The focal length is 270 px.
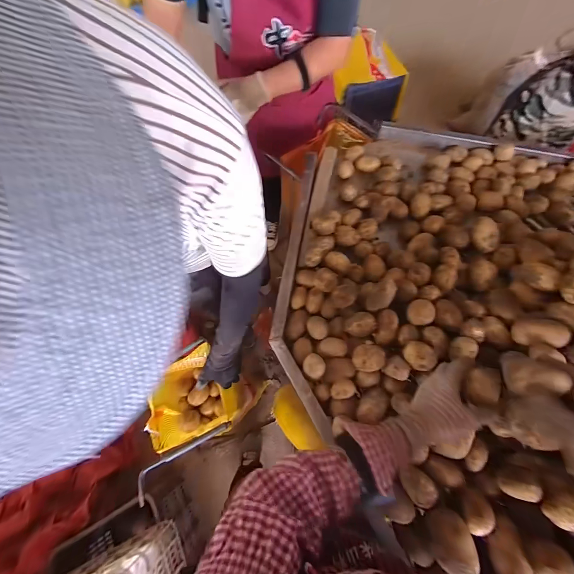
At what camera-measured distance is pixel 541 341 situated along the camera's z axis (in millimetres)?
442

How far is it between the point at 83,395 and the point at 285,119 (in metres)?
1.010

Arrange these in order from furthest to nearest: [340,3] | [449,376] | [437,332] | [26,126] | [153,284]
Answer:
[340,3] > [437,332] > [449,376] > [153,284] > [26,126]

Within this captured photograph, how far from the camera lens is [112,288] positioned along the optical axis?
12.4cm

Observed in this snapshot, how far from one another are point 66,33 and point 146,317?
12.5cm

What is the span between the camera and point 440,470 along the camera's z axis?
43.4 cm

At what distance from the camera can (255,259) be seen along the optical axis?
0.402m

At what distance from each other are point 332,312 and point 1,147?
0.579 m

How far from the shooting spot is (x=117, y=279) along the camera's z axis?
124mm

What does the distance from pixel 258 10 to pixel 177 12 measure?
0.195 metres

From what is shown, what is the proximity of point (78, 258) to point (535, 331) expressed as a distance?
618 millimetres

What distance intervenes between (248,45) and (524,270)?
79.9 centimetres

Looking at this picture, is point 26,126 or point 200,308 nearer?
point 26,126

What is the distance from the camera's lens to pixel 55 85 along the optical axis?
0.346ft

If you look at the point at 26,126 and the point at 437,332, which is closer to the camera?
the point at 26,126

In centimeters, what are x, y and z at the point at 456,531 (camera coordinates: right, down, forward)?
(23.5, 33.9, 37.3)

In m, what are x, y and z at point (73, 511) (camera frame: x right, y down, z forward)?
(-0.785, 0.823, 0.987)

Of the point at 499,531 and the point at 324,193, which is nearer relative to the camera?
the point at 499,531

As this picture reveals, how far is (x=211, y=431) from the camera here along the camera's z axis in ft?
2.050

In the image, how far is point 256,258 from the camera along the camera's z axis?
403 millimetres

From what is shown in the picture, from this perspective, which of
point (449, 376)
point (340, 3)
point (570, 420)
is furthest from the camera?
point (340, 3)

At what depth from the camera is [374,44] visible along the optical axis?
127.0 cm

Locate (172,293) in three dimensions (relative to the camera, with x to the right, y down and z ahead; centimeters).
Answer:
(-5.9, 0.3, 13.7)
